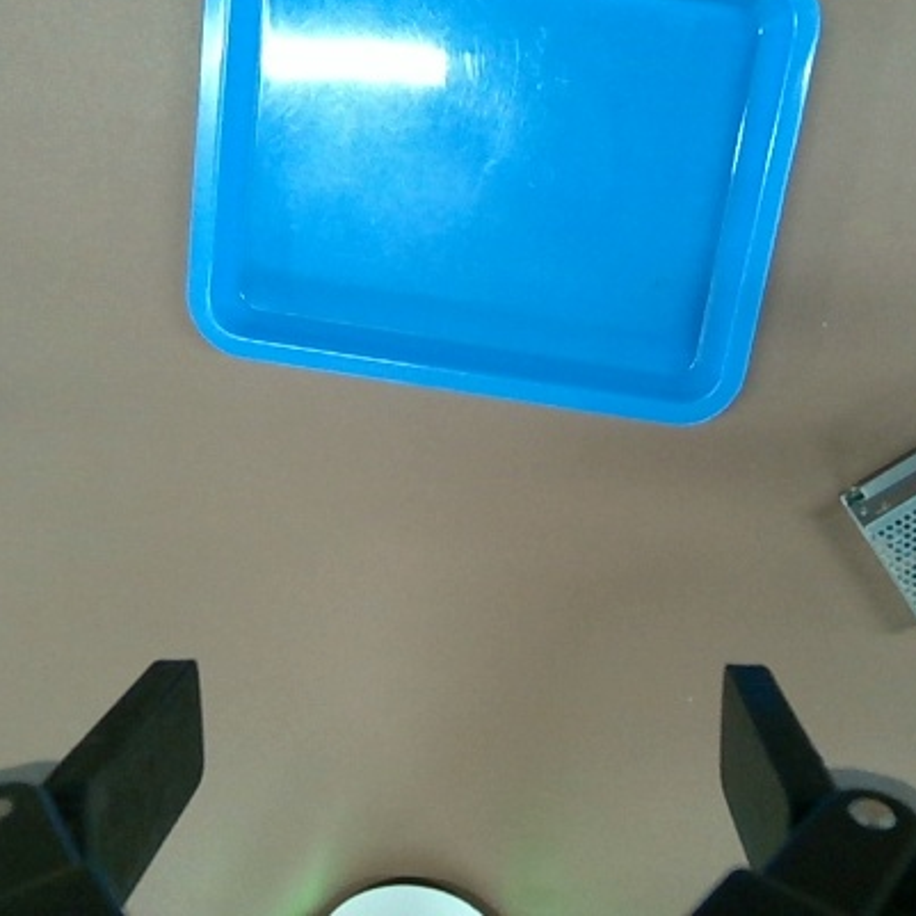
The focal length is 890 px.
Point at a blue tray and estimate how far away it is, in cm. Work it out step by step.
Pixel: (496, 151)
Opposite edges: (200, 109), (781, 197)
Span in pixels = √((781 - 200)² + (197 - 109)²) = 588 px
Physical span ≈ 33.0 cm
Depth = focal length · physical span / span in pixels = 890 · 33.0 / 588 = 49.9 cm
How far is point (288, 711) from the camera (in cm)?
61.9
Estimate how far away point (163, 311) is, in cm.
55.0
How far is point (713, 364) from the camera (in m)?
0.53
